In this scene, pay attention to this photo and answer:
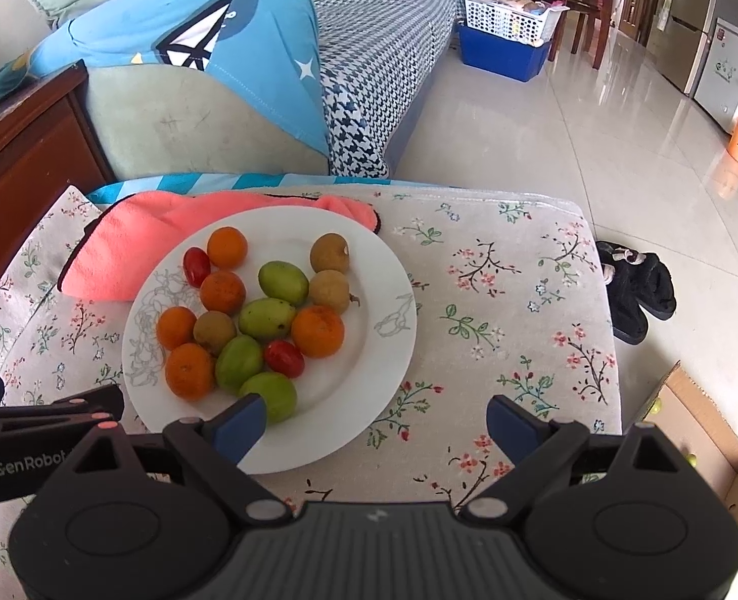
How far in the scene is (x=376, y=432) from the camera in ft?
0.69

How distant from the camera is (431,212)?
0.32 metres

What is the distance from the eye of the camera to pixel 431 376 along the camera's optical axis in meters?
0.23

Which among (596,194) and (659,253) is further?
(596,194)

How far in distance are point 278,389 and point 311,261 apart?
98mm

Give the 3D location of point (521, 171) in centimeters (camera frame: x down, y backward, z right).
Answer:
(-34.9, -91.7, 40.8)

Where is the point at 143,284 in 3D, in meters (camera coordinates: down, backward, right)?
(-0.014, -0.266, -0.182)

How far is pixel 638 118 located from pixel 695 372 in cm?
133.2

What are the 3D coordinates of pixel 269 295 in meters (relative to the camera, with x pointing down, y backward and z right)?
(-0.003, -0.243, -0.066)

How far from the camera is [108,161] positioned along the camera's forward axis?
1.349 feet

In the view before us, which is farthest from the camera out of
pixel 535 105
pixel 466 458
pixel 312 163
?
pixel 535 105

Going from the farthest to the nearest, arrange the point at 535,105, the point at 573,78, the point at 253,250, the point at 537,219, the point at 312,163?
the point at 573,78 > the point at 535,105 > the point at 312,163 > the point at 537,219 > the point at 253,250

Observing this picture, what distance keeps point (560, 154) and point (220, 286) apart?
109.6 centimetres

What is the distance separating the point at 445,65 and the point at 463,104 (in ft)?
1.47

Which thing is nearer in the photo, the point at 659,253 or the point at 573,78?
the point at 659,253

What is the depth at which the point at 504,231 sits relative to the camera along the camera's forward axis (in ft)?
1.01

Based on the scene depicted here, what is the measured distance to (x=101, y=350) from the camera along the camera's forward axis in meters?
0.24

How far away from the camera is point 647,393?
53.1 centimetres

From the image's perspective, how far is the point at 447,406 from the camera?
21.7cm

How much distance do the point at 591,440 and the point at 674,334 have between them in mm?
795

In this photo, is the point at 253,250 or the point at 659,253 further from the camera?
the point at 659,253

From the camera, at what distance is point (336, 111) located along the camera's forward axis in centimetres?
40.2

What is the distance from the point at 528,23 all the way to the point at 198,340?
160.1 centimetres
